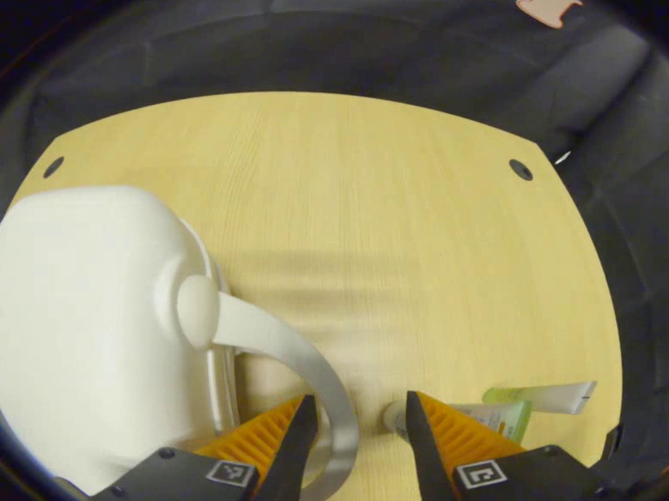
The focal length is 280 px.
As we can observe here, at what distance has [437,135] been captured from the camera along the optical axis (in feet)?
1.421

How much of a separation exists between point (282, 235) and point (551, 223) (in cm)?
45.9

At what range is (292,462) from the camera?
7.5 centimetres

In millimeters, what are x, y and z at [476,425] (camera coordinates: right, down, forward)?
(61, 88, 85)

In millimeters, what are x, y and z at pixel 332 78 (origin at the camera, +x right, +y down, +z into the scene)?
(-19, -467, 526)

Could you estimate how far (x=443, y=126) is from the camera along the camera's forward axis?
45.4 centimetres

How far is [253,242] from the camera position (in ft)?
0.944

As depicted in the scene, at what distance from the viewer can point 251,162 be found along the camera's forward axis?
34.6cm

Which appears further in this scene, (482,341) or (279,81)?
(279,81)

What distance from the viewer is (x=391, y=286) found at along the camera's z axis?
0.281 m

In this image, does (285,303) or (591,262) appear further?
(591,262)

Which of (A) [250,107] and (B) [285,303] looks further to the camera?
(A) [250,107]

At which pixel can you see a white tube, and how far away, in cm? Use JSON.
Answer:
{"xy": [553, 396], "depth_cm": 12.9}

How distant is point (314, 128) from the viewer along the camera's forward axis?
396 millimetres

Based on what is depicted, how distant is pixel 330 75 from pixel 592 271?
74.6 cm

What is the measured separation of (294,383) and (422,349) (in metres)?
0.132

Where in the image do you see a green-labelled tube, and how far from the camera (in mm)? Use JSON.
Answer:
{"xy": [497, 414], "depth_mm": 92}

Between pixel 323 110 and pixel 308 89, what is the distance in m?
0.212

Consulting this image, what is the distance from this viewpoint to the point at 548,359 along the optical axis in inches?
9.96

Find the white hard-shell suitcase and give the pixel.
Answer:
[81,330]
